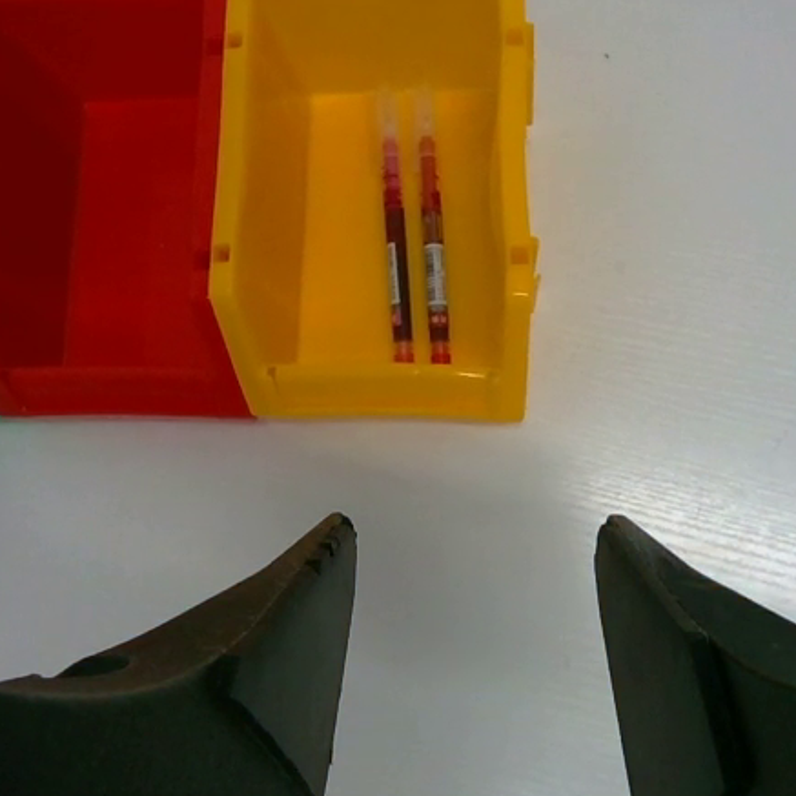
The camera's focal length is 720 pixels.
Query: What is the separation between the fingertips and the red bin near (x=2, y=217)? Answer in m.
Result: 0.283
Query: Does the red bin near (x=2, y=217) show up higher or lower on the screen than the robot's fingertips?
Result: higher
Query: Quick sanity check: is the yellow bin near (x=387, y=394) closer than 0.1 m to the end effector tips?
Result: no
